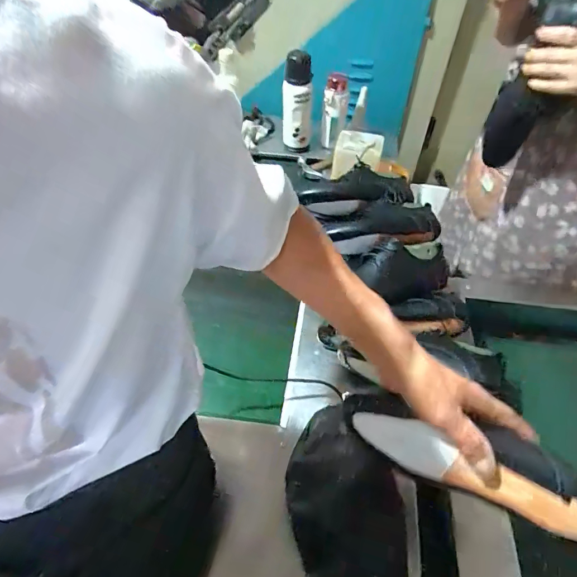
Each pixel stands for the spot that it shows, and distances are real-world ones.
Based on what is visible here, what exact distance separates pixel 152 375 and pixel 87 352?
0.289 feet

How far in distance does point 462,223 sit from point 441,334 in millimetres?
387

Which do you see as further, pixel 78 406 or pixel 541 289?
pixel 541 289

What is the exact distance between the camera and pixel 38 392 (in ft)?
0.841

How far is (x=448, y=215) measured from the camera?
0.984m

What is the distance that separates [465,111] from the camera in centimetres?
110.7

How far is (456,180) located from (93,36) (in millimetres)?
1017

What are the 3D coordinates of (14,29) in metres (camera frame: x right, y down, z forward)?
(-0.102, -0.097, 0.149)

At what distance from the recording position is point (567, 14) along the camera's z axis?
0.530m

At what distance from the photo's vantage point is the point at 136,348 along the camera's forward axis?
1.001ft

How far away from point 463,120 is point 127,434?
1.198 m

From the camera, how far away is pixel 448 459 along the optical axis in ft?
1.295

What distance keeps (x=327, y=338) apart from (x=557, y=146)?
1.707 ft

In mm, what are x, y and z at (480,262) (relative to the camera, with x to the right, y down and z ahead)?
(429, -58, 865)

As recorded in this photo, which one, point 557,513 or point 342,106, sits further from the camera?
point 342,106

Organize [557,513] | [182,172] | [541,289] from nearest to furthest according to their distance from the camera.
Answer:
1. [182,172]
2. [557,513]
3. [541,289]

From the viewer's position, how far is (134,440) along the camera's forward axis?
1.187 ft

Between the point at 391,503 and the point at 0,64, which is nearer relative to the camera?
the point at 0,64

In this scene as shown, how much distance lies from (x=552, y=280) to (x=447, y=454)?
565mm

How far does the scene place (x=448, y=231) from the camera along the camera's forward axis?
3.272ft

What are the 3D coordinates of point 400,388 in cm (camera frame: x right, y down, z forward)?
(11.9, 10.5, 41.4)

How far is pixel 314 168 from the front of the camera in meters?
1.088

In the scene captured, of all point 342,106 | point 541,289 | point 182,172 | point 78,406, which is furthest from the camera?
point 342,106
